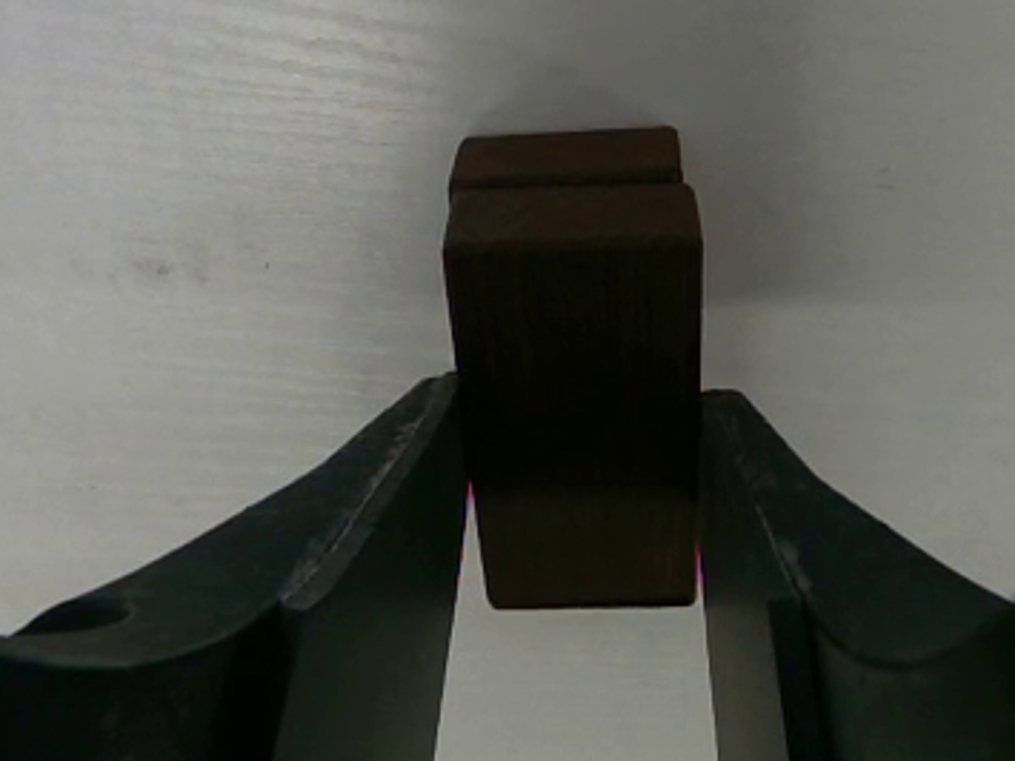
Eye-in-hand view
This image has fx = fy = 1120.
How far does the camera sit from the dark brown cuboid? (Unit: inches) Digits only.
5.0
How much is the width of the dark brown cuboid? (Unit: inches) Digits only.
1.1
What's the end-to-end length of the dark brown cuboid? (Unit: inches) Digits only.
2.5
